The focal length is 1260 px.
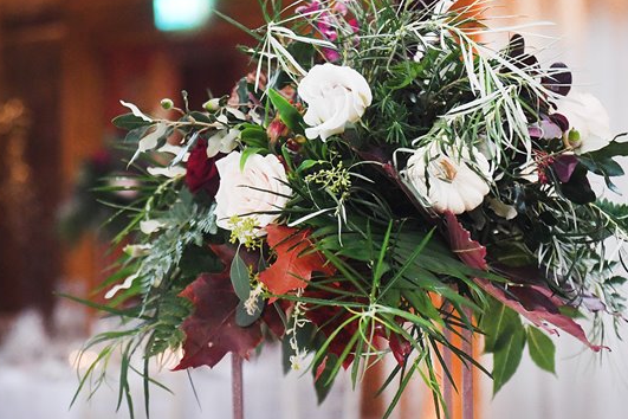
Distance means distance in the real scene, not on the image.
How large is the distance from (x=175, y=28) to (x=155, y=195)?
7000 mm

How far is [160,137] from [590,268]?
54 cm

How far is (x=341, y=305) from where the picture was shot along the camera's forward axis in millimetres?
1380

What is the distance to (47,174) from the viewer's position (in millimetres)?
9320

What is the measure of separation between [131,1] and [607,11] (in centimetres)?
388

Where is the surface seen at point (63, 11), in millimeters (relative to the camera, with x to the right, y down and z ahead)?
(-1861, -1470, 9255)

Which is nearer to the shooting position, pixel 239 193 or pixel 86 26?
pixel 239 193

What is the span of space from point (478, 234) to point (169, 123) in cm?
40

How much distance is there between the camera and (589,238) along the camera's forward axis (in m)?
1.49

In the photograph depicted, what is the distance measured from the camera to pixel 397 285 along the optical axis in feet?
4.50

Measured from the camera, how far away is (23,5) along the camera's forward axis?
949 centimetres

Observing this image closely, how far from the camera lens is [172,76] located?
30.4 feet

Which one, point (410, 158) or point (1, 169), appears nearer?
point (410, 158)

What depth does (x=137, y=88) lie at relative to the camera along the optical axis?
929 centimetres

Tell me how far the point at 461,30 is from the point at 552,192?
221 millimetres

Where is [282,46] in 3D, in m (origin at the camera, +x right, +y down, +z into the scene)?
(-0.04, -0.19, 1.49)

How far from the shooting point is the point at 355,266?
1438 mm

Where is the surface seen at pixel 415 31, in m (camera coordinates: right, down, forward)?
(0.11, -0.20, 1.41)

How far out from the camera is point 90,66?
9223 mm

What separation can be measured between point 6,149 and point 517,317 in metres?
8.32

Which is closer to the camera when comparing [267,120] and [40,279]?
[267,120]
